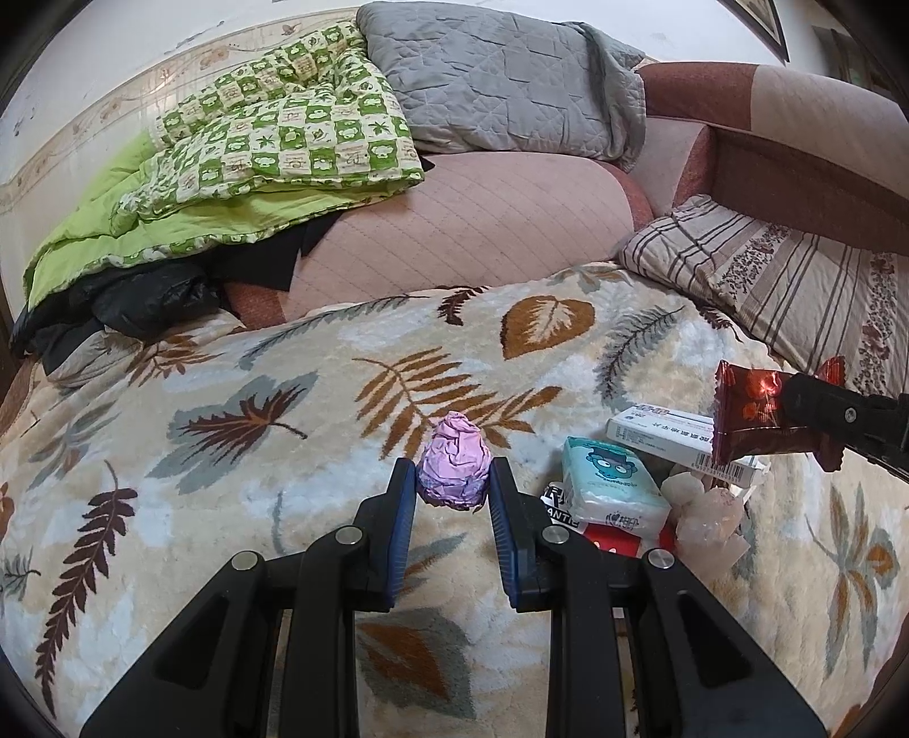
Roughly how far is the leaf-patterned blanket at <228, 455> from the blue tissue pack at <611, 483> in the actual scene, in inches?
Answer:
10.3 inches
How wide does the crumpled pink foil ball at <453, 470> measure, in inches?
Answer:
0.9 inches
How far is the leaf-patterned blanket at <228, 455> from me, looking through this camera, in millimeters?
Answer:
224 millimeters
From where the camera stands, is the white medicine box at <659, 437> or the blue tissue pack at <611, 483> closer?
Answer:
the blue tissue pack
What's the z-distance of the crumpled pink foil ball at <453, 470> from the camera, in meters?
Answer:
0.108 meters
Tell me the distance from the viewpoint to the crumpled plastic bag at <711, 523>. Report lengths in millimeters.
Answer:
131 millimeters
